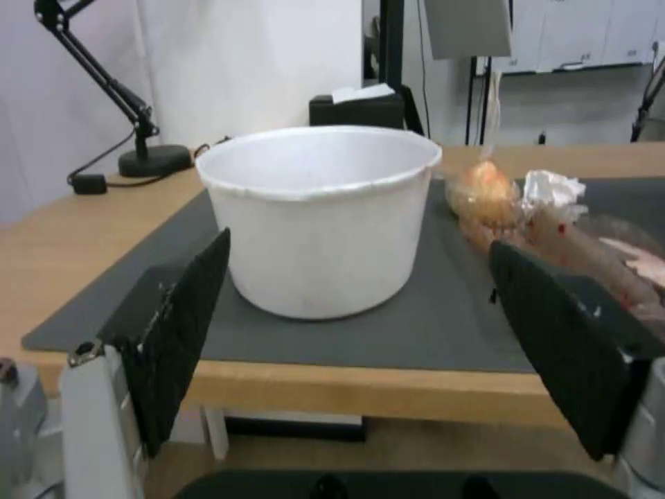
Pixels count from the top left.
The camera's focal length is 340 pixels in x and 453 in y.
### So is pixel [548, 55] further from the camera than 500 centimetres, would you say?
nope

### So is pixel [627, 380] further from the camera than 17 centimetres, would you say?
nope

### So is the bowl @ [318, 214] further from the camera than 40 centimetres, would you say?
nope

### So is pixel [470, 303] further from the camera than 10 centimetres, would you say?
yep

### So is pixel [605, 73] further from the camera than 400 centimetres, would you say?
nope

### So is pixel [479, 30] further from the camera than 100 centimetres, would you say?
yep

